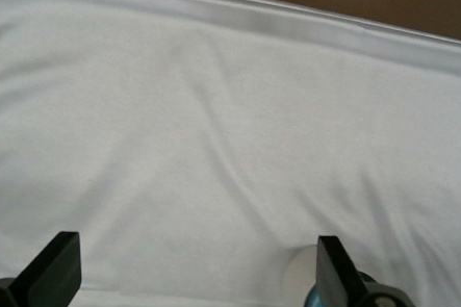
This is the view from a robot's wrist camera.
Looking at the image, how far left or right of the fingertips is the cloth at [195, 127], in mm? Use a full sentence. Centering the tool tip on the cloth at [195, 127] calls for a sideways translation of 24 mm left.
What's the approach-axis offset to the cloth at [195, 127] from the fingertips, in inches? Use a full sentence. Only counting the approach direction, the cloth at [195, 127] is forward of the fingertip plane by 11.8 in.
